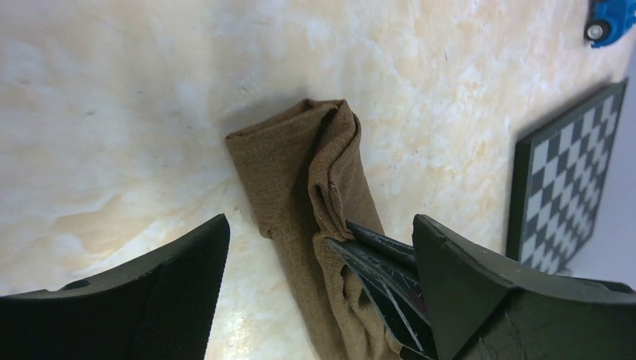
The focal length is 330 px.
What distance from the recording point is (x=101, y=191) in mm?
161

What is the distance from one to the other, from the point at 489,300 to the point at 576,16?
0.491 meters

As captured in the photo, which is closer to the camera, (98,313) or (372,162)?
(98,313)

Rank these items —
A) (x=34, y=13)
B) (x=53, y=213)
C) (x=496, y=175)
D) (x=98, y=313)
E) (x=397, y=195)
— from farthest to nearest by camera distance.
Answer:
(x=496, y=175), (x=397, y=195), (x=53, y=213), (x=34, y=13), (x=98, y=313)

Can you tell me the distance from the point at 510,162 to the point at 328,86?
0.301 m

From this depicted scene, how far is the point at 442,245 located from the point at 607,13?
0.494 metres

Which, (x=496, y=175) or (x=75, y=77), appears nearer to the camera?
(x=75, y=77)

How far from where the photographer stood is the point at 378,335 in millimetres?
239

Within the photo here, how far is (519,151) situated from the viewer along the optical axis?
0.398m

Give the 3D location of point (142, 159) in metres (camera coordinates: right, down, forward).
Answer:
(-0.090, -0.011, 0.168)

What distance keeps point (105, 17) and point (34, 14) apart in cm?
2.4

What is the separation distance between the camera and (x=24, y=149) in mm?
141

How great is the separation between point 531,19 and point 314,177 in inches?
13.35

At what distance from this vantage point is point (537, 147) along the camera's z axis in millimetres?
395

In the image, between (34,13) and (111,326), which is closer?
(111,326)

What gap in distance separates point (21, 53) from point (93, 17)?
0.102 feet

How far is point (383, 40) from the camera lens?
0.781 ft

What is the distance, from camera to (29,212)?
0.483 feet

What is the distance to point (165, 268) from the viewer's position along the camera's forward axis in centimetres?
8.8

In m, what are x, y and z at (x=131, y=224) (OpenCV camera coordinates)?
(-0.098, 0.024, 0.173)

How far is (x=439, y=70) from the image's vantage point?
0.283m

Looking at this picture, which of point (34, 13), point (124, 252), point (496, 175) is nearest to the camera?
point (34, 13)

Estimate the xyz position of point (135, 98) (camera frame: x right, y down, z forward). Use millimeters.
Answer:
(-88, -40, 159)
